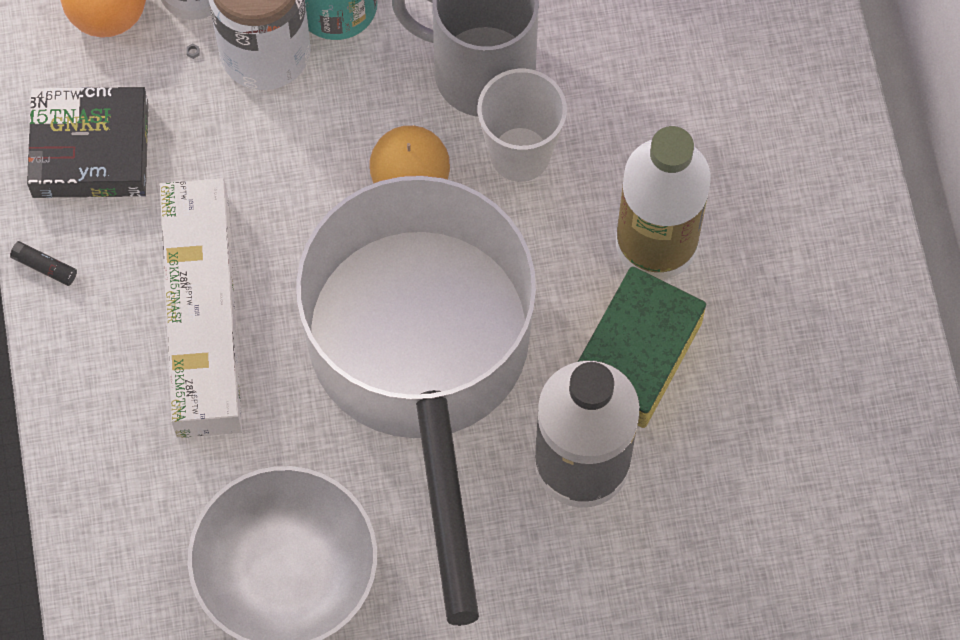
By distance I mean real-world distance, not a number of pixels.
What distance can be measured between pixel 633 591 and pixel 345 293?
1.016ft

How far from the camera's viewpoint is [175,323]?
77.84 inches

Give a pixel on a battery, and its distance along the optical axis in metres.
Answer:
(43, 263), 2.020 metres

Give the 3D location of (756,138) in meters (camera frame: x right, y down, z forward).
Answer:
(0.211, -0.138, 2.073)

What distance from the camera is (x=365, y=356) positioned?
2.005 metres

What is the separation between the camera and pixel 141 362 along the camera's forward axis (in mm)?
2007

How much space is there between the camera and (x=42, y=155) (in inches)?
80.12

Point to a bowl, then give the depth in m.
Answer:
(282, 555), 1.950 m

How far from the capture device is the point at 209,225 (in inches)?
78.93

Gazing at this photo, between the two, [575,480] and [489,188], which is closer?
[575,480]

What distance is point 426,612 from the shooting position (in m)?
1.940

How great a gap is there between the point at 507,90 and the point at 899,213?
12.25 inches

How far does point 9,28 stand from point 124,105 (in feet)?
0.420

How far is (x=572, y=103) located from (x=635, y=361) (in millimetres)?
232

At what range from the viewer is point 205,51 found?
2.098 m

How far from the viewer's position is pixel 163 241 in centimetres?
200.0

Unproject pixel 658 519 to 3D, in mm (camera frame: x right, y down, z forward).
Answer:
(129, 144, 1965)
